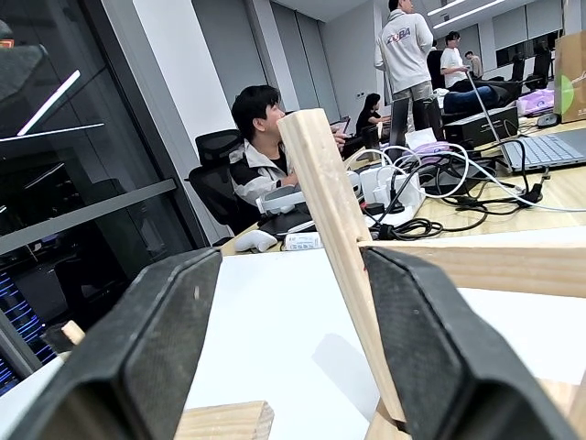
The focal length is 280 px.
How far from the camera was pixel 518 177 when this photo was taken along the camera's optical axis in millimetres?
611

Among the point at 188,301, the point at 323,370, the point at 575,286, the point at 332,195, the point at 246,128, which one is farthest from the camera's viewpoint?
the point at 246,128

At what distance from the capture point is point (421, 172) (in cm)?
71.0

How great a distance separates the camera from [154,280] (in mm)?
69

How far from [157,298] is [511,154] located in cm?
90.5

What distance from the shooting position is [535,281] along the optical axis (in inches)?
5.24

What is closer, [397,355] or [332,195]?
[397,355]

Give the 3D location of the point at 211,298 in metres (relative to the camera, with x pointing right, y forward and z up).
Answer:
(-0.027, 0.093, -0.021)

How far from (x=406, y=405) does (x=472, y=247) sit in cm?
10.5

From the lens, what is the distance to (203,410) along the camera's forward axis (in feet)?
0.85

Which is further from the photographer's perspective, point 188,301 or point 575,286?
point 575,286

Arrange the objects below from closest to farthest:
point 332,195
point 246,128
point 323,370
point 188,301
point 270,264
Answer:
point 188,301 < point 332,195 < point 323,370 < point 270,264 < point 246,128

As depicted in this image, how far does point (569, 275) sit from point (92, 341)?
17.9 centimetres

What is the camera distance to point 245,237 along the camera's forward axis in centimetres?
71.0

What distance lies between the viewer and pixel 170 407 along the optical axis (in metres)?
0.07

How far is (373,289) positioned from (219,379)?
281 mm

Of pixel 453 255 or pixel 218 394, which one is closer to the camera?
pixel 453 255

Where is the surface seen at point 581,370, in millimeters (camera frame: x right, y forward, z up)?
(218, 204, -102)

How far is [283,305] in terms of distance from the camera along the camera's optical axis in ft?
1.35

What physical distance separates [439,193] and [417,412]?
656 mm

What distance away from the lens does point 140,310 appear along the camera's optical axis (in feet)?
0.20

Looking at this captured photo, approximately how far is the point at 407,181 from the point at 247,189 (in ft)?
2.46

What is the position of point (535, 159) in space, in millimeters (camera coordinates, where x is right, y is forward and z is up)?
(567, 648, 180)
